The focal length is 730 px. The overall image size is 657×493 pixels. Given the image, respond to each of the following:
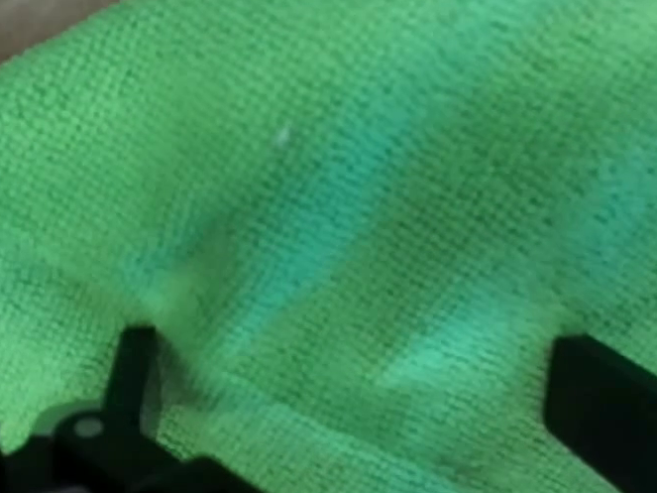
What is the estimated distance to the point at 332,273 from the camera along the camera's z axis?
0.15 metres

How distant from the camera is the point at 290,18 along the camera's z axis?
13.7cm

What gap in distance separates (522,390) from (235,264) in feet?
0.22

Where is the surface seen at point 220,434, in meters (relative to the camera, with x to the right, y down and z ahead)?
(-0.023, 0.041, 0.154)

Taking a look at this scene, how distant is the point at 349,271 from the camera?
0.488ft

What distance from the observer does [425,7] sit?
0.14m

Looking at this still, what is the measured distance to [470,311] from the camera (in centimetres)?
15.1

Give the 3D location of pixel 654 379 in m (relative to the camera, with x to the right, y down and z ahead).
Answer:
(0.058, 0.024, 0.137)

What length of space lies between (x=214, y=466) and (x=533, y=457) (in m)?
0.09

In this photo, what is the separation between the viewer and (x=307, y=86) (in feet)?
0.45

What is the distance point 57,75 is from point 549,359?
11.8cm

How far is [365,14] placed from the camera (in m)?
0.14

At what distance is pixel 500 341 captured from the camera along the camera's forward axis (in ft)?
0.51

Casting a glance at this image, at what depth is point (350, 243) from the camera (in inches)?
5.81

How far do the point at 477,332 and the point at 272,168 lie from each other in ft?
0.18

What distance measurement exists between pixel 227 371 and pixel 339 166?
0.05 meters

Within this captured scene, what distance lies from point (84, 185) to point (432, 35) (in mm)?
72

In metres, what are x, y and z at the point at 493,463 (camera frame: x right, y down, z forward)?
(0.035, 0.047, 0.160)
